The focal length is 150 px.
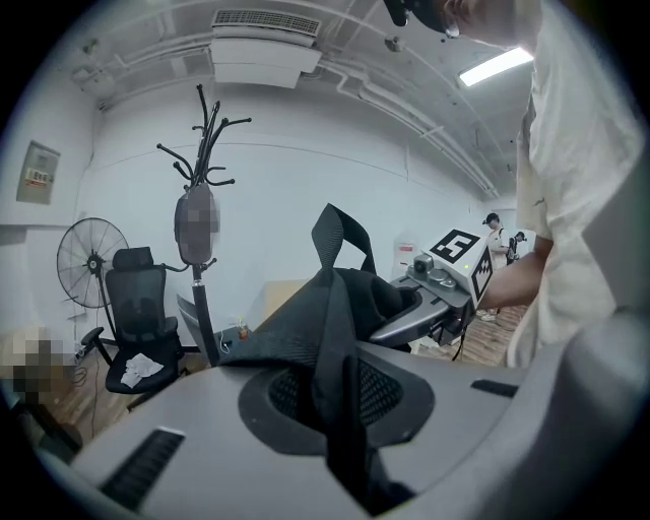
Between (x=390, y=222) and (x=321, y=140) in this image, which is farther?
(x=390, y=222)

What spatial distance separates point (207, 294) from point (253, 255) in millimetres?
603

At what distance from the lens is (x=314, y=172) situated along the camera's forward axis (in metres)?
1.50

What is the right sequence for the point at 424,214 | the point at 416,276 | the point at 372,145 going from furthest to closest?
the point at 424,214, the point at 372,145, the point at 416,276

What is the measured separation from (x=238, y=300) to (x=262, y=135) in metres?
1.70

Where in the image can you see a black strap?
(339,377)

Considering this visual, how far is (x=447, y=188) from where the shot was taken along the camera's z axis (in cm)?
236.5

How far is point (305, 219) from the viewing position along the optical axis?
1.53m

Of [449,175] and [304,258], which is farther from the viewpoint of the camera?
[449,175]

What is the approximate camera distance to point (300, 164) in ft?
4.71

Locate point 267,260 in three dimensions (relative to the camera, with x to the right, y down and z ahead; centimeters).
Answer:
(-57.5, -0.6, 144.3)

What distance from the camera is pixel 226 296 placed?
1326 mm

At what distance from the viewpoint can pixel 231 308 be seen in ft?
4.43

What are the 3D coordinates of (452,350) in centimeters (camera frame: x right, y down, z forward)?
(141.5, 101.1, 128.1)

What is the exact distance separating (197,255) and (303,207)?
1215mm

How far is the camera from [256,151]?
1.26 metres

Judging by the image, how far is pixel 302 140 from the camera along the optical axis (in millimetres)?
1393

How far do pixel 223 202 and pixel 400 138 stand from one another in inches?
100.36
